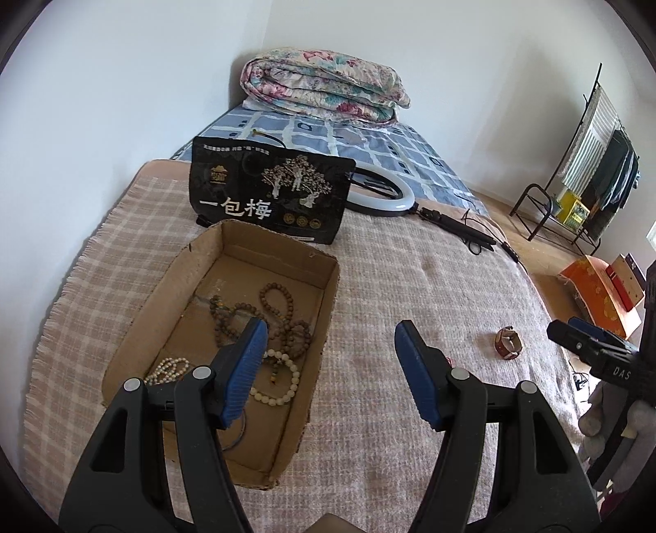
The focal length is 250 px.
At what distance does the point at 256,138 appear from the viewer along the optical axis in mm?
705

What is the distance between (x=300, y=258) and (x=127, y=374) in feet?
0.793

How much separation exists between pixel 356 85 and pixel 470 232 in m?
0.786

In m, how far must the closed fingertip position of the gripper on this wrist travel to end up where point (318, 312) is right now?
0.178

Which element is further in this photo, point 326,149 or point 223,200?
point 326,149

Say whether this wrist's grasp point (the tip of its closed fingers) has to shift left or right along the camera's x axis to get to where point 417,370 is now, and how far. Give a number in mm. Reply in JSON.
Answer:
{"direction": "right", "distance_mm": 32}

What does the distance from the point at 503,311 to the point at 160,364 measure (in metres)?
0.548

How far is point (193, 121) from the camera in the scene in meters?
0.617

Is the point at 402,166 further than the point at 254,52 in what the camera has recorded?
No

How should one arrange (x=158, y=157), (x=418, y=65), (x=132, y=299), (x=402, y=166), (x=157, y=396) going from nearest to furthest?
(x=157, y=396), (x=132, y=299), (x=158, y=157), (x=402, y=166), (x=418, y=65)

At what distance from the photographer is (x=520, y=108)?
123.5cm

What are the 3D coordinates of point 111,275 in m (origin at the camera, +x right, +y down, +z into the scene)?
(-0.305, 0.025, 0.256)

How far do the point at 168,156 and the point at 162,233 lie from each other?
350 millimetres

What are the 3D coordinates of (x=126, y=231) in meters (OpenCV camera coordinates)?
(-0.332, -0.043, 0.314)

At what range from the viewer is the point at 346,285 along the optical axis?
0.357 m

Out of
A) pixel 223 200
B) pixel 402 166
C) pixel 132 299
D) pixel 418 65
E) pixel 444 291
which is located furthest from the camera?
pixel 418 65

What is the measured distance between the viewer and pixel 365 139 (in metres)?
0.931

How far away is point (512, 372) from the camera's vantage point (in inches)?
11.87

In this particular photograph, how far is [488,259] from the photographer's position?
0.508 m

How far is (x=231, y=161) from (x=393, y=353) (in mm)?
332

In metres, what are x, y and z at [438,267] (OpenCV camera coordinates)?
(0.202, 0.018, 0.437)

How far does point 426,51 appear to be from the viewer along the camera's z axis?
1070 mm

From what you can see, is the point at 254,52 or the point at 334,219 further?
the point at 254,52

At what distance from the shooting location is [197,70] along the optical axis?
51.3cm

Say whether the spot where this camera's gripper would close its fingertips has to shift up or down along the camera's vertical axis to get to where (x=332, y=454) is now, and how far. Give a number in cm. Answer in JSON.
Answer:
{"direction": "down", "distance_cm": 16.2}

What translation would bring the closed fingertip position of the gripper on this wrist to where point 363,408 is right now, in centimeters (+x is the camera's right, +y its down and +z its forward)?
(3.8, 12.8, 10.8)

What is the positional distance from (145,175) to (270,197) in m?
0.318
